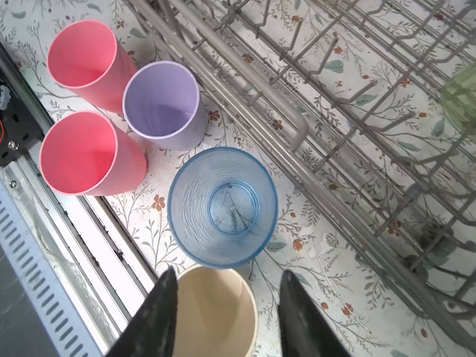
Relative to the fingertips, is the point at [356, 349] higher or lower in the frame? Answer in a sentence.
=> The point at [356, 349] is lower in the frame.
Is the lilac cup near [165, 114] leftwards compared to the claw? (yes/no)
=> Yes
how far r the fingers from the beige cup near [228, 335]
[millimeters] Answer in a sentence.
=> Distance from the claw tips to the beige cup near [228, 335] is estimated at 200 mm.
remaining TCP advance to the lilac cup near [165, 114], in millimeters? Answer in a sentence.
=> Moving straight along its axis, the tool tip reaches the level of the lilac cup near [165, 114] after 252 mm.
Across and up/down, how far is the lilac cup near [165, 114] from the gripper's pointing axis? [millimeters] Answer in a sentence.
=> The alignment correction needed for the lilac cup near [165, 114] in the tool frame is 90 mm to the left and 33 mm down.
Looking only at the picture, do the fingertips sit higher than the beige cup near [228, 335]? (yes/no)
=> Yes.
